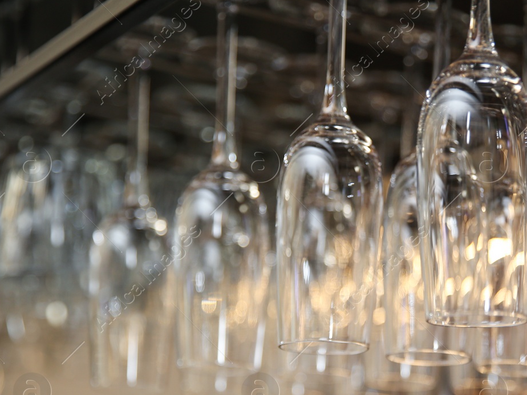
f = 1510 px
1. What would the glass stem at pixel (225, 88) measure tip to tip? No need to be exact.
9 centimeters
2. Measure the straight-line distance from the clear glass at pixel (219, 252) to the glass stem at pixel (225, 88). No need to be exact.
10 centimeters
3. Find the depth of the clear glass at pixel (219, 252). No need to be exact.
77 centimeters
4. Need to know how long the clear glass at pixel (219, 252) is before moving on. No need to be exact.
20 centimeters
5. Planning a pinch grasp: is the clear glass at pixel (219, 252) narrower than the 2.4 centimeters finger gap? Yes or no?
no
6. For this image, determine the depth of the glass stem at pixel (225, 88). No need to be exact.
81 centimeters
7. How wide is the glass stem at pixel (225, 88), so I know how far to open the claw? No need to be exact.
1 centimeter
